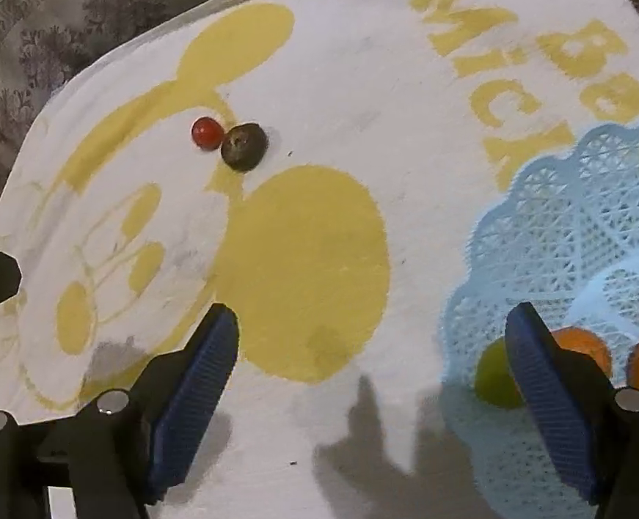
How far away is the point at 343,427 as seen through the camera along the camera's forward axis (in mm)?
249

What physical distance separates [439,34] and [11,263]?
1.088 ft

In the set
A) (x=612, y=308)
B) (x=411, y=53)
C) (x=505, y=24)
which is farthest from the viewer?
(x=411, y=53)

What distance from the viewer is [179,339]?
32.4 cm

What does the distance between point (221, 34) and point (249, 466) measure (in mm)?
442

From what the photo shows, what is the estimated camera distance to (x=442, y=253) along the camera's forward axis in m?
0.258

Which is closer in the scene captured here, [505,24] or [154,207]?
[505,24]

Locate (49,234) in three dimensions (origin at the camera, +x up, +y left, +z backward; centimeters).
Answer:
(1.7, 30.9, -44.8)

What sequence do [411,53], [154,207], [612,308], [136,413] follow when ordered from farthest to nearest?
[154,207], [411,53], [612,308], [136,413]

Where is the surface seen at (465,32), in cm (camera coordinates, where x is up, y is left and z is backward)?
(17.6, -11.3, -30.7)

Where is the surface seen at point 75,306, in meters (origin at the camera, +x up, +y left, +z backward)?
(-0.052, 0.235, -0.387)

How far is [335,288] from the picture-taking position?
28.4 centimetres

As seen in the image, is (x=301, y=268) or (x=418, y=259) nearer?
(x=418, y=259)

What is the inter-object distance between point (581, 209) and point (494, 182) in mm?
65

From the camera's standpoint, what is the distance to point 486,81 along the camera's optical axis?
0.287m

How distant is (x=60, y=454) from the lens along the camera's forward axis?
7.3 cm

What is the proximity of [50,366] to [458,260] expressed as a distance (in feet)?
1.236

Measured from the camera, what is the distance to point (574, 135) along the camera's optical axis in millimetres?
245

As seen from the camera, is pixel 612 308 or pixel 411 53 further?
pixel 411 53

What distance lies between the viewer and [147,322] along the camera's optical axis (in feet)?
1.126

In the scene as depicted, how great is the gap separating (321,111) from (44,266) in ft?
1.130

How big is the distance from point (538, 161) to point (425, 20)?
20.8 cm

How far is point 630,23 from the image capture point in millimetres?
250
